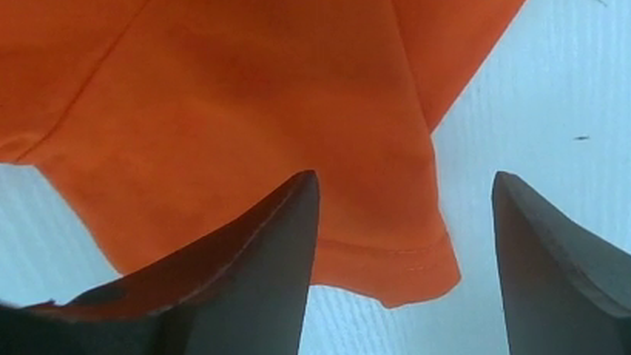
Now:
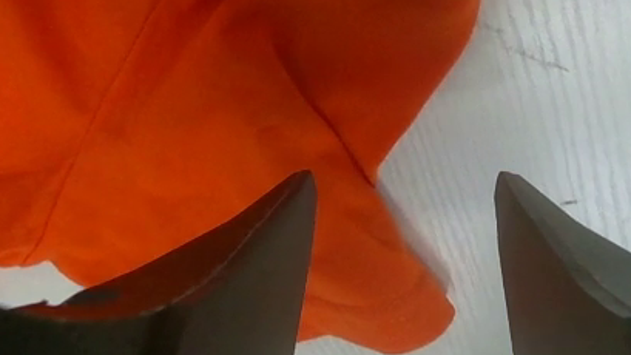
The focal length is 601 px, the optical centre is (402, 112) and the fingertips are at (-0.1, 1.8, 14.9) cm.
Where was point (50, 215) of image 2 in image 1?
[74, 100]
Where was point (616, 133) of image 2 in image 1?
out of view
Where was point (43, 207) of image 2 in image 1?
[69, 90]
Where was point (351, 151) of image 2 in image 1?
[419, 79]
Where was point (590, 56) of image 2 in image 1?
out of view
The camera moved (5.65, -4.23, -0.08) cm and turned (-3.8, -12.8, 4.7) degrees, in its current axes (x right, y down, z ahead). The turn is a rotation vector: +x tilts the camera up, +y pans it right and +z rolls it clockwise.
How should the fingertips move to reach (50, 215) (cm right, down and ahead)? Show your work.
In image 1: (74, 100)
Lens distortion: small
With the camera's turn undone = (74, 100) rotated by (3.8, 12.8, -4.7) degrees = (230, 82)
Parallax in x = 230 − 50 = 180 px
Pixels from centre = 230 − 402 = -172 px
Depth = (focal length × move right − pixels from centre × move ahead) / parallax = (601 × 5.65 − (-172) × (-0.08)) / 180 = (3395.65 − 13.76) / 180 = 3381.89 / 180 = 18.8 cm
Right of the camera = (x − centre x) × depth / focal length = (50 − 402) × 18.8 / 601 = -11.0 cm
Down from the camera = (y − centre y) × depth / focal length = (215 − 112) × 18.8 / 601 = 3.2 cm
Offset = (right, down, depth) − fingertips = (-11.0, 3.2, 18.8) − (-0.1, 1.8, 14.9) = (-10.9, 1.4, 3.9) cm
Between the fingers? no
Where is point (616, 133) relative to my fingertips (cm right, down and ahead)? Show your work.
In image 1: out of view, so can't triangulate
Depth ≈ 18.6 cm
Right of the camera = (x − centre x) × depth / focal length = (616 − 402) × 18.6 / 601 = 6.6 cm
Down from the camera = (y − centre y) × depth / focal length = (133 − 112) × 18.6 / 601 = 0.6 cm
Offset = (right, down, depth) − fingertips = (6.6, 0.6, 18.6) − (-0.1, 1.8, 14.9) = (6.7, -1.2, 3.7) cm
Between the fingers? no
